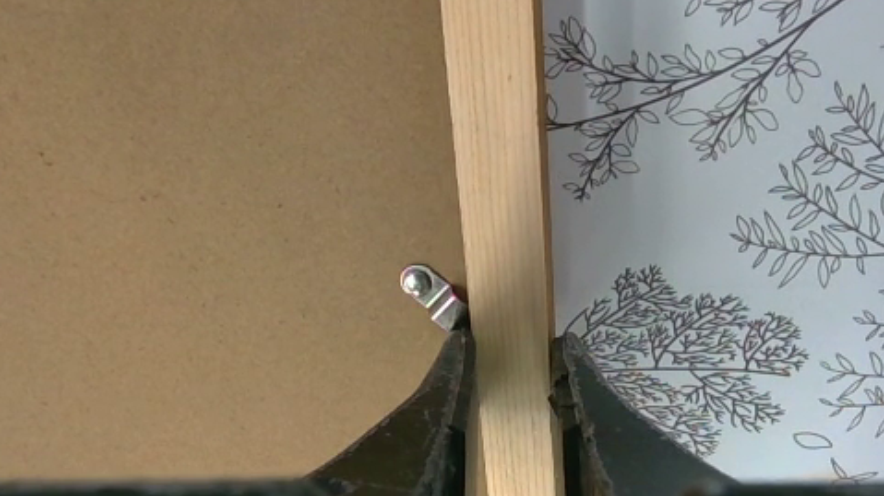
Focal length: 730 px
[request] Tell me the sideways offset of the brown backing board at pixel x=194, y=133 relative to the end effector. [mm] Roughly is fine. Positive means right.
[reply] -63
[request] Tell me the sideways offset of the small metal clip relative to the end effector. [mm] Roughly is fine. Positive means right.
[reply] -19
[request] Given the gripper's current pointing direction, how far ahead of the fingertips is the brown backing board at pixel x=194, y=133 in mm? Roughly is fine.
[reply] 30
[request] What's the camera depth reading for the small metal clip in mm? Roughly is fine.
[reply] 151
